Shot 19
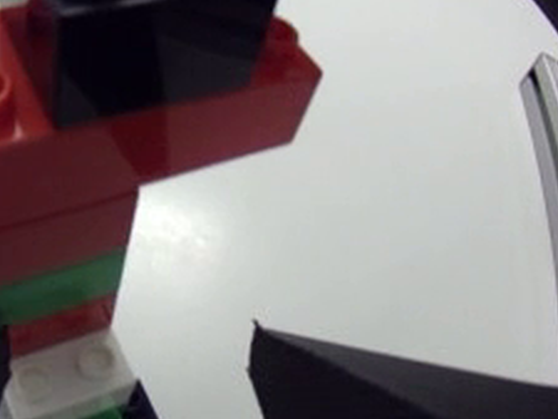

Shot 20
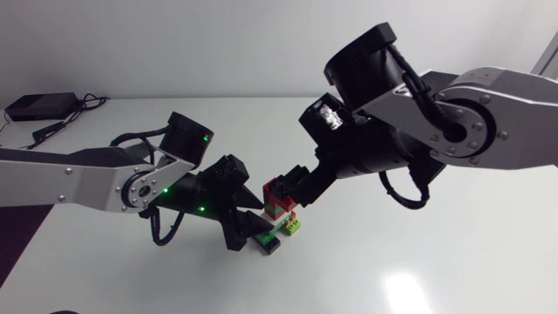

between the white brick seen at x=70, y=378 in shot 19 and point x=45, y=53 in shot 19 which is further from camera the white brick seen at x=70, y=378 in shot 19
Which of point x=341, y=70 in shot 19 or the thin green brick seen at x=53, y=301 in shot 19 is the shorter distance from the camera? the thin green brick seen at x=53, y=301 in shot 19
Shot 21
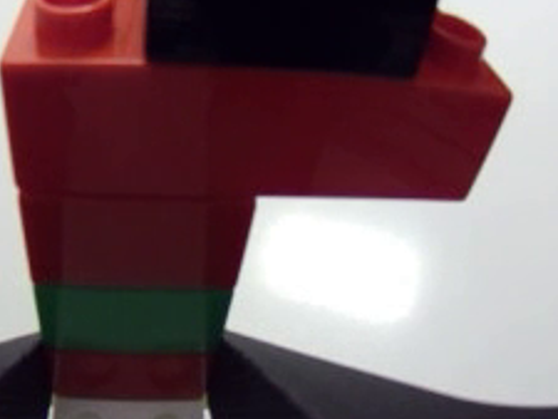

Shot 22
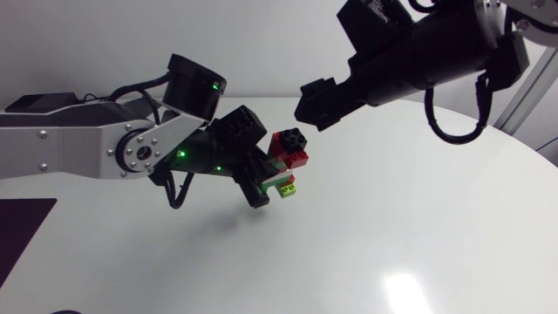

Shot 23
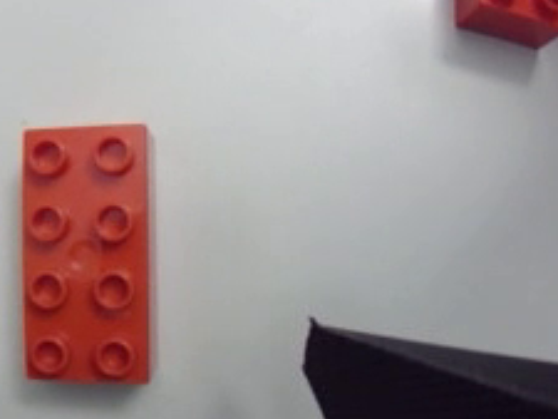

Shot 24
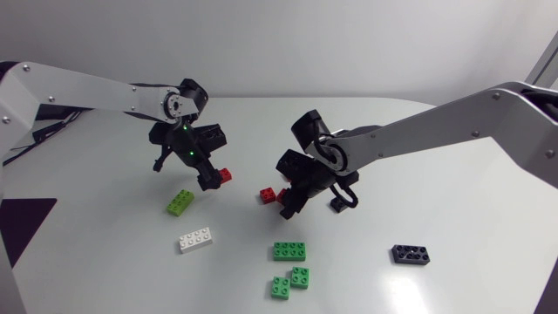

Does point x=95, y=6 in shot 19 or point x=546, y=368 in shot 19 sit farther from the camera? point x=546, y=368 in shot 19
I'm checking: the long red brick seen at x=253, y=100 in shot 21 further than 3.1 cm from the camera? yes
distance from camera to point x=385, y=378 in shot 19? 8.2 cm
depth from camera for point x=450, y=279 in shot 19 29.2 cm
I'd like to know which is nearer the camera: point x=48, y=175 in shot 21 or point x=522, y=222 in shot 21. point x=48, y=175 in shot 21
